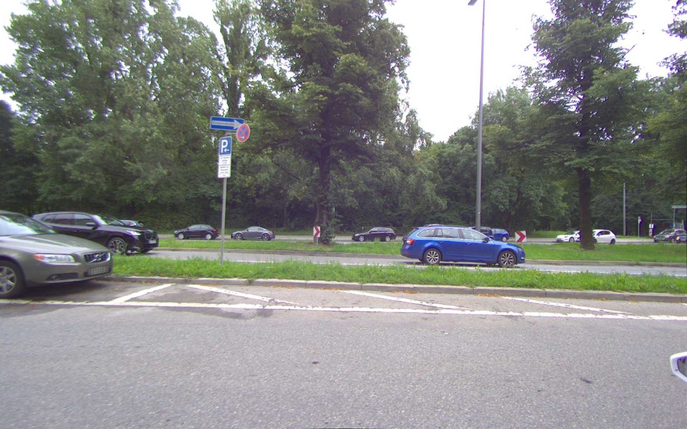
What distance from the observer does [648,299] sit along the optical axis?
6.66m

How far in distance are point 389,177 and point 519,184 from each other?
645 inches

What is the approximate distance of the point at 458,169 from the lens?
45156mm

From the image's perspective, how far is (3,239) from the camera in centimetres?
589

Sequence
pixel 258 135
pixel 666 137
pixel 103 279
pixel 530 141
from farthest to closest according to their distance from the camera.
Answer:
pixel 666 137
pixel 530 141
pixel 258 135
pixel 103 279

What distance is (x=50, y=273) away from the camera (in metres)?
6.01

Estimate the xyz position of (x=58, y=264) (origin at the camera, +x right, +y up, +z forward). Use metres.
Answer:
(-4.95, -0.78, 6.05)

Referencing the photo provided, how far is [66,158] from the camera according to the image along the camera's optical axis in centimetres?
3499

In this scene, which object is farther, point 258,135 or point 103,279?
point 258,135

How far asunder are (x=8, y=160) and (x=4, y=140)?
6.85 feet

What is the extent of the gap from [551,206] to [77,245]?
5248 centimetres

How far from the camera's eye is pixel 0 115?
39002 millimetres

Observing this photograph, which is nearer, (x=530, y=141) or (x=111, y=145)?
(x=530, y=141)

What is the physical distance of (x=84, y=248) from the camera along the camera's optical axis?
6731 millimetres

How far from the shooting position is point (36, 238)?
6.01 meters

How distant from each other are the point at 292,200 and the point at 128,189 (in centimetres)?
1842

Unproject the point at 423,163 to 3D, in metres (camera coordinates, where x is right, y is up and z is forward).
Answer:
(10.35, 6.86, 47.04)

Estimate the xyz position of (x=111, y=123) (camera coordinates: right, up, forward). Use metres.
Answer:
(-24.69, 9.46, 37.08)

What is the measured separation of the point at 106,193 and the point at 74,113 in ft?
29.5

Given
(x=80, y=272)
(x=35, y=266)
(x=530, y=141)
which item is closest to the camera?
(x=35, y=266)

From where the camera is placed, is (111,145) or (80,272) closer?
(80,272)

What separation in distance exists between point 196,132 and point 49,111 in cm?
1407

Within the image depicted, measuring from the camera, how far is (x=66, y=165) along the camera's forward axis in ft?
115
